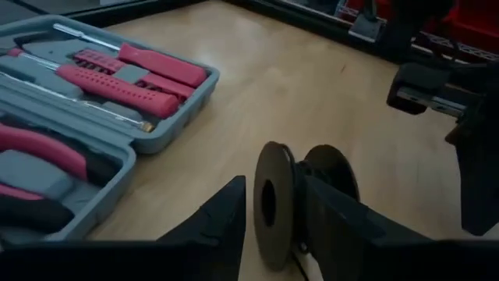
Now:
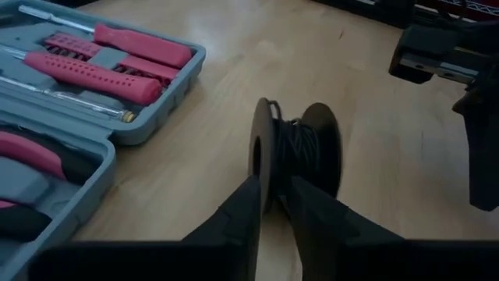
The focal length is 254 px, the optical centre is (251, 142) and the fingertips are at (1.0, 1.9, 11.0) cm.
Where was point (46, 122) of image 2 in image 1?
[74, 126]
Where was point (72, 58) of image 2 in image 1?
[98, 71]
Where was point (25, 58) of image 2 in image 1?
[57, 69]
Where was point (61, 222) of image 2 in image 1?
[82, 218]
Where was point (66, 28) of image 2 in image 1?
[94, 45]
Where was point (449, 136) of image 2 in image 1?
[443, 166]
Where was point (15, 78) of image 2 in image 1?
[46, 86]
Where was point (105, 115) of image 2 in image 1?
[127, 124]
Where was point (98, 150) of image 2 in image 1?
[119, 155]
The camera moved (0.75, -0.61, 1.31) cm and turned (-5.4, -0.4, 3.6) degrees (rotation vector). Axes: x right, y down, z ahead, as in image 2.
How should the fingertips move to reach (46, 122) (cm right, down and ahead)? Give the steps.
Match in image 1: (74, 126)
Lens distortion: small
With the camera's turn undone = (74, 126) rotated by (5.4, 0.4, -3.6) degrees = (74, 113)
Parallax in x = 74 − 46 = 28 px
Pixels from centre = 74 − 251 = -177 px
Depth = (focal length × move right − pixels from centre × move ahead) / parallax = (254 × 0.75 − (-177) × 1.31) / 28 = (190.5 − (-231.87)) / 28 = 422.37 / 28 = 15.1 cm
Right of the camera ≈ -12.4 cm
Down from the camera ≈ -1.3 cm
Offset = (right, down, depth) − fingertips = (-12.4, -1.3, 15.1) − (1.0, 1.9, 11.0) = (-13.4, -3.2, 4.1) cm
Between the fingers? no
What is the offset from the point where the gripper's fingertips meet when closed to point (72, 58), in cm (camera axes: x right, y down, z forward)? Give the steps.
Match in image 1: (98, 71)
Lens distortion: small
With the camera's turn undone = (98, 71) rotated by (5.4, 0.4, -3.6) degrees = (91, 55)
Parallax in x = 91 − 72 = 19 px
Pixels from centre = 91 − 251 = -160 px
Depth = (focal length × move right − pixels from centre × move ahead) / parallax = (254 × 0.75 − (-160) × 1.31) / 19 = (190.5 − (-209.6)) / 19 = 400.1 / 19 = 21.1 cm
Right of the camera ≈ -15.0 cm
Down from the camera ≈ -7.1 cm
Offset = (right, down, depth) − fingertips = (-15.0, -7.1, 21.1) − (1.0, 1.9, 11.0) = (-16.0, -9.0, 10.1) cm
Between the fingers? no
